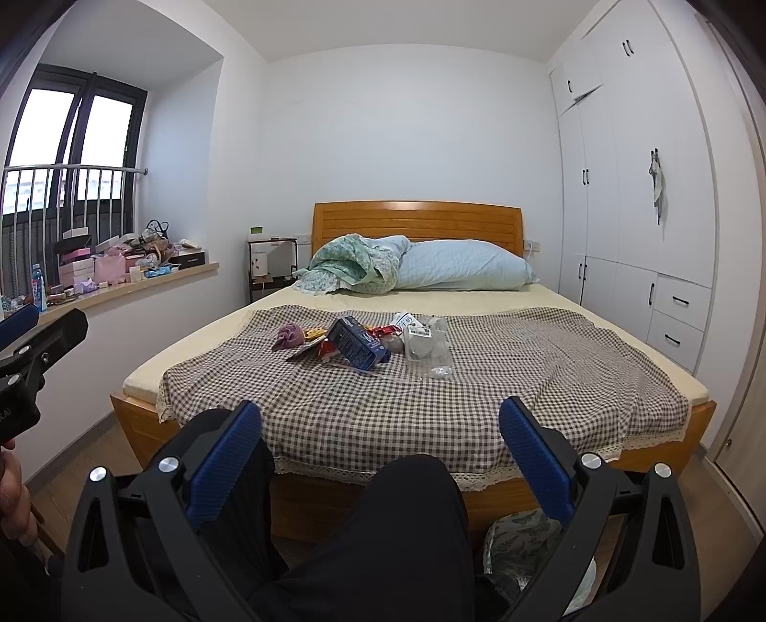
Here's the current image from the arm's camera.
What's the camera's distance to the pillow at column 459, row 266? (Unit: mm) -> about 1673 mm
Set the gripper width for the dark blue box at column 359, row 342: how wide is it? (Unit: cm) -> about 7.6 cm
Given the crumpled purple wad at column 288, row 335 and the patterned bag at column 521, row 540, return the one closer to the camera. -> the patterned bag
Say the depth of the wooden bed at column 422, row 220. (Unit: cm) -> about 226.0 cm
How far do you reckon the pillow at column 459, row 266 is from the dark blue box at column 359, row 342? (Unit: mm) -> about 1197 mm
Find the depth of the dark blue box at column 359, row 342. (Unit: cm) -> about 64.6 cm
